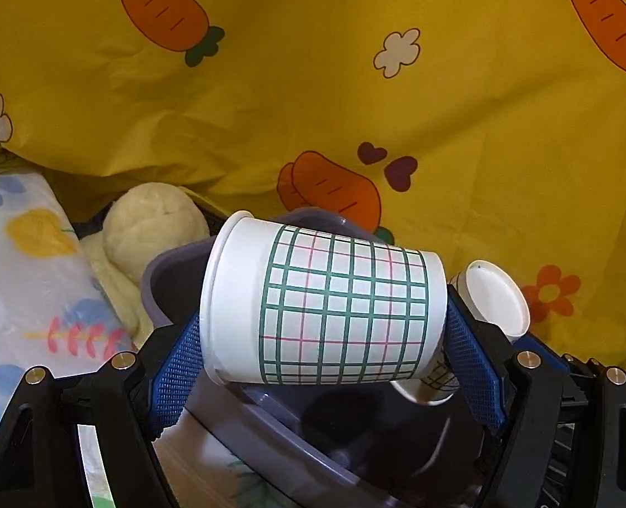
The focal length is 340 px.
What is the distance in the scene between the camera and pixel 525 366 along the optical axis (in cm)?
7.0

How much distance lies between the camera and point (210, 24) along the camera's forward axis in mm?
356

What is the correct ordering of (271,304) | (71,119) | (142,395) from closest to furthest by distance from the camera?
(142,395)
(271,304)
(71,119)

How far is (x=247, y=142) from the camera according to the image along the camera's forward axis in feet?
1.653

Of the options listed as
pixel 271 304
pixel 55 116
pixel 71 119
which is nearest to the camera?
pixel 271 304

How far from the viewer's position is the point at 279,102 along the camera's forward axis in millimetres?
455

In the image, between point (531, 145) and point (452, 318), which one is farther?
point (531, 145)

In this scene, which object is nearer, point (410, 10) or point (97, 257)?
point (410, 10)

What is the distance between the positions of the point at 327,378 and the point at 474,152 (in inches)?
13.35

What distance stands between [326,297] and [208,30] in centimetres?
42.7

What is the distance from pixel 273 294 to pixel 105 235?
1.099ft

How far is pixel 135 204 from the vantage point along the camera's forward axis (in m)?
0.342

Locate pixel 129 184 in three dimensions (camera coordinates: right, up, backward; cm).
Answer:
(-26.2, 9.0, -42.3)

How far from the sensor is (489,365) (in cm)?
7.6

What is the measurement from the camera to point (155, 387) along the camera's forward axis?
7.3 cm

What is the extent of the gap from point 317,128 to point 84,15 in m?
0.340

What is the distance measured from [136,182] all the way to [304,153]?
0.797 feet

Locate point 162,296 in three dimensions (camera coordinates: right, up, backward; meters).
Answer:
(-0.095, -0.029, -0.199)

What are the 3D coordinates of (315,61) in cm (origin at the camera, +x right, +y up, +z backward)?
(0.2, 25.8, -40.2)

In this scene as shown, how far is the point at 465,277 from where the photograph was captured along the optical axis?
6.33 inches

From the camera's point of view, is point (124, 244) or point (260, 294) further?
point (124, 244)

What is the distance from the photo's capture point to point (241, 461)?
7.32 inches
